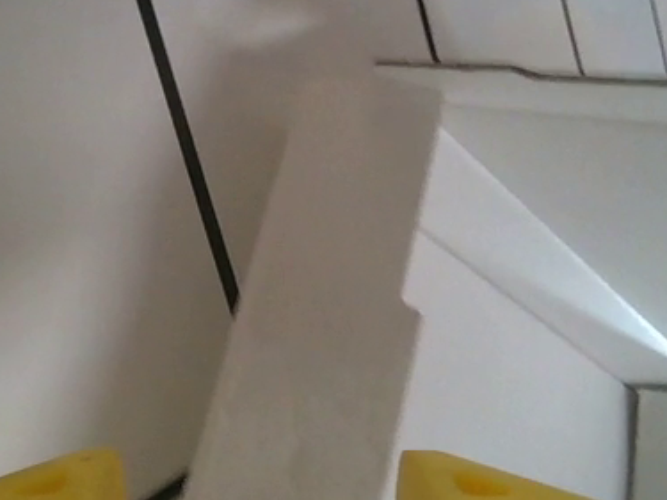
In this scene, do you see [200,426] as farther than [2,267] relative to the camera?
Yes

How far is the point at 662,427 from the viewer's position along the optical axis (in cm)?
29.5

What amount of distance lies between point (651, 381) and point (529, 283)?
0.342ft

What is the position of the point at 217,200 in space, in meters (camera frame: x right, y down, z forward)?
(-0.025, -0.011, 0.151)

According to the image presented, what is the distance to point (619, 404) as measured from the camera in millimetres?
292

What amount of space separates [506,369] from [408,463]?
0.491 feet

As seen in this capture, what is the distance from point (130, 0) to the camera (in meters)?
0.138

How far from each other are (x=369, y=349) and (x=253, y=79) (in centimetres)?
7.1

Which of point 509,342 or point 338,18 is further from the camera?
point 509,342

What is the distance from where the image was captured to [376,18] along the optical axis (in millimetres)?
197

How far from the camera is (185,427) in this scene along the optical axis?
14.1cm

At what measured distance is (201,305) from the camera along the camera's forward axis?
146mm

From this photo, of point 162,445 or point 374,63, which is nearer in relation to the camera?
point 162,445

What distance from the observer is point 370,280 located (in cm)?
13.2

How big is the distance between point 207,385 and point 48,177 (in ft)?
0.176

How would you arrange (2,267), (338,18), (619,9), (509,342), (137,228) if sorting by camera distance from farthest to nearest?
(619,9)
(509,342)
(338,18)
(137,228)
(2,267)

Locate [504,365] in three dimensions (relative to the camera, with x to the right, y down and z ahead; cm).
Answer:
(5.3, 3.6, 23.1)

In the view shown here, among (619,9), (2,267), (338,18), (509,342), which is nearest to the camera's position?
(2,267)

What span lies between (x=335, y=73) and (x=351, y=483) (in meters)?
0.105

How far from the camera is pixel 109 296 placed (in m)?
0.130

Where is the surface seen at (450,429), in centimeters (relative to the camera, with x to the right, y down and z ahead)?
(3.3, 5.1, 20.7)

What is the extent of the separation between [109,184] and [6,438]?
4.9cm

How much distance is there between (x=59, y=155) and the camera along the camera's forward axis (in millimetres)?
124
